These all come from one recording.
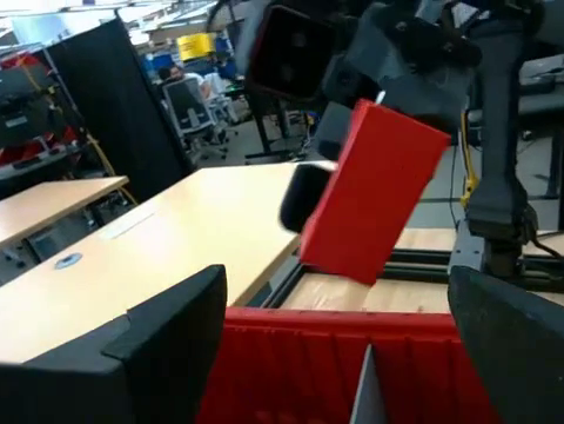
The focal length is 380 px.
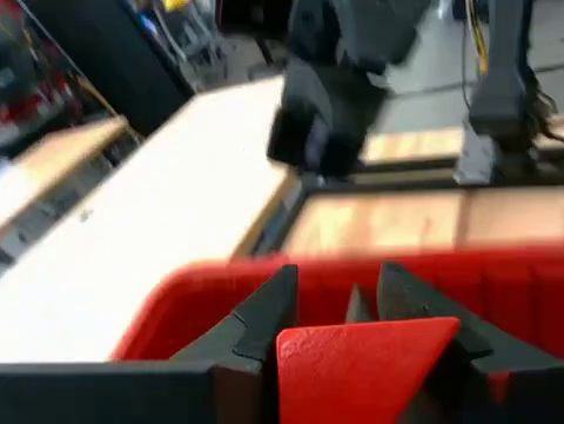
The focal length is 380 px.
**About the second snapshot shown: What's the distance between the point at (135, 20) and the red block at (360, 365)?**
Best guess: 133.6 inches.

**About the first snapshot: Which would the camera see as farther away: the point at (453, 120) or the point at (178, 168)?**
The more distant is the point at (178, 168).

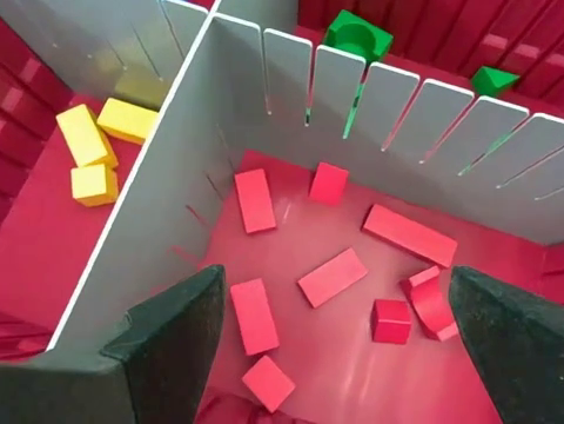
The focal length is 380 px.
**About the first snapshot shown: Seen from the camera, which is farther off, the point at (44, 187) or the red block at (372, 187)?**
It's the point at (44, 187).

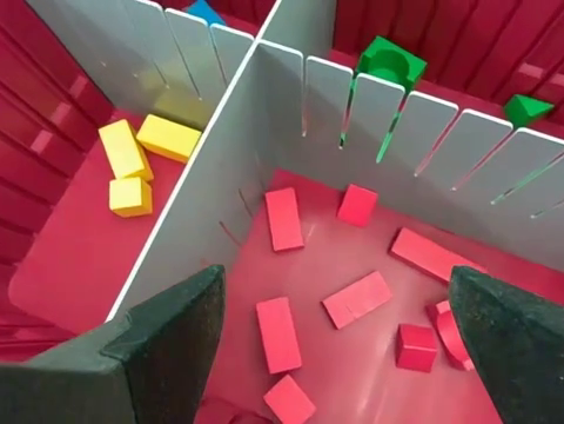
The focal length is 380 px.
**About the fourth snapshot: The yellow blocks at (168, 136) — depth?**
About 15.6 inches.

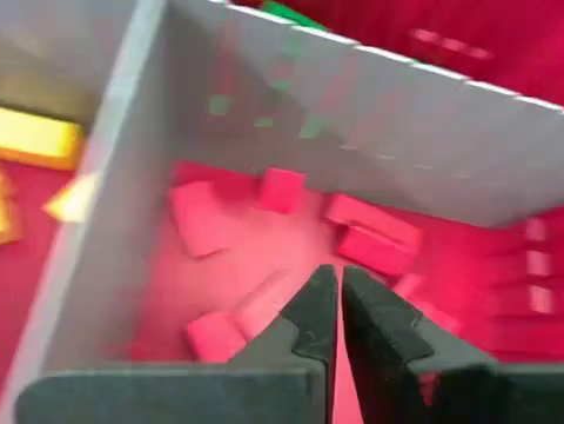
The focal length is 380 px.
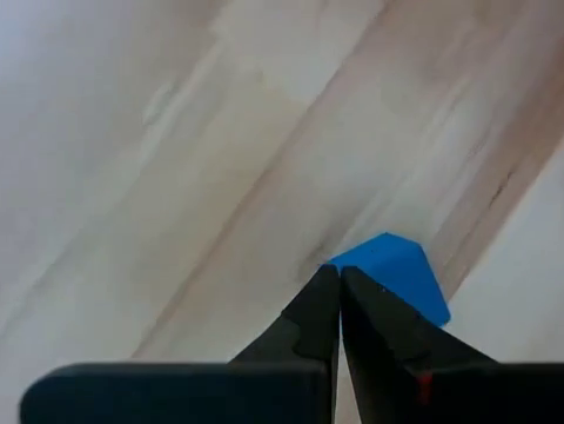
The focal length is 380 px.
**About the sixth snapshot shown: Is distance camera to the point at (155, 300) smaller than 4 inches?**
no

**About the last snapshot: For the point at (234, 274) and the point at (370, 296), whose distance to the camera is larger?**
The point at (234, 274) is further.

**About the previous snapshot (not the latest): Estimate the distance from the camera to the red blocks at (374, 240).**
Around 13.5 inches.

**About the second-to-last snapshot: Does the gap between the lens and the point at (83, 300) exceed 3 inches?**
yes

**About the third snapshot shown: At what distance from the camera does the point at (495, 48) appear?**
The camera is 14.7 inches from the point at (495, 48).

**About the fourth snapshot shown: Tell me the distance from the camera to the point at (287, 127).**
Roughly 12.5 inches.

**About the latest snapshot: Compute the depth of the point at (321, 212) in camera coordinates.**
I'd say 5.8 inches.

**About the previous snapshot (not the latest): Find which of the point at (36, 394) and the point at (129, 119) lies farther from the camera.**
The point at (129, 119) is the farther one.

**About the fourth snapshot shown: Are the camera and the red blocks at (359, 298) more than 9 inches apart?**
yes

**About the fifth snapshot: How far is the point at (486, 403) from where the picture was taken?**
About 1.4 inches.

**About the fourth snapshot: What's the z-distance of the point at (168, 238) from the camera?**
8.5 inches.

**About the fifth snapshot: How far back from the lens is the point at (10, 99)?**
11.7 inches.

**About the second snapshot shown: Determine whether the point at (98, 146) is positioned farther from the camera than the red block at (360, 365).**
yes

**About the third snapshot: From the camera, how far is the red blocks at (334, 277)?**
The depth is 13.9 inches.

